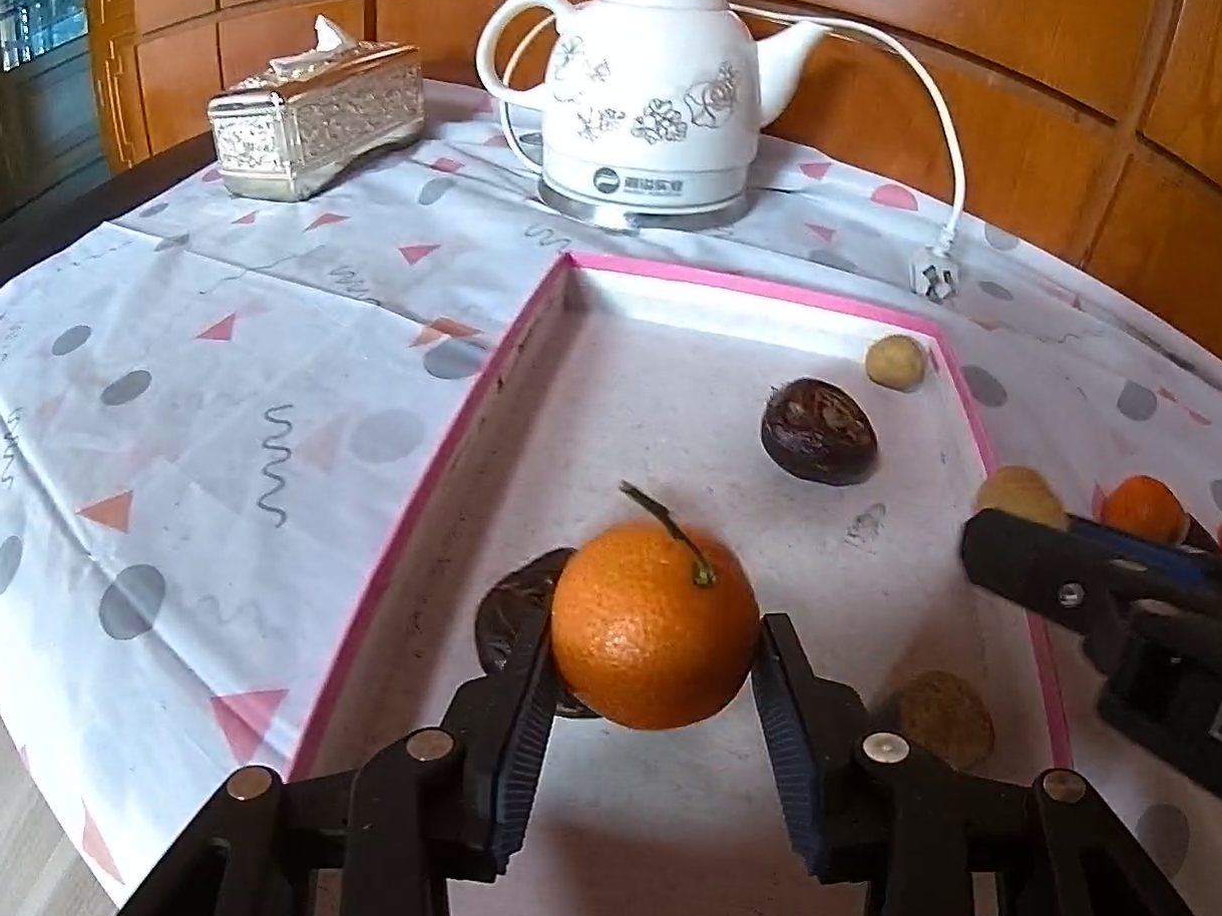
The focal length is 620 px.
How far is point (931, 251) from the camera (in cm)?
35.0
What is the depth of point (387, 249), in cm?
33.2
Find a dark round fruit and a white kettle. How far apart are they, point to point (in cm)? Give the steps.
Dark round fruit: at (817, 433), depth ≈ 21.3 cm
White kettle: at (656, 98), depth ≈ 31.4 cm
Gap in the image plane ≈ 21.0 cm
Depth gap = 31.4 - 21.3 = 10.1 cm
Straight-line distance = √(gap in the image plane² + depth gap²) = √(21.0² + 10.1²) = 23.3 cm
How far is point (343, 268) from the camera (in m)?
0.313
